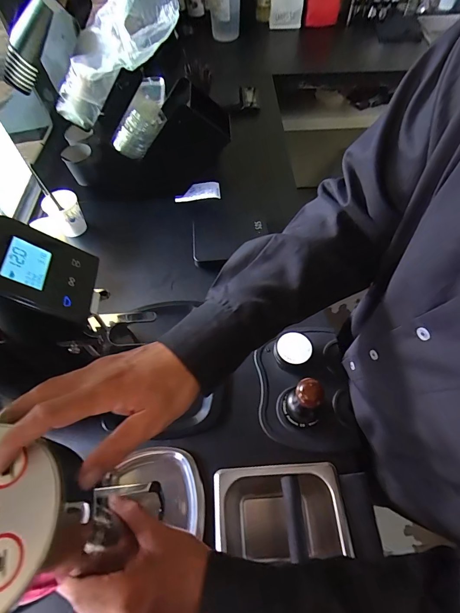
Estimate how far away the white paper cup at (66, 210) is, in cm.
70.9
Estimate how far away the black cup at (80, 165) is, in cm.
78.1
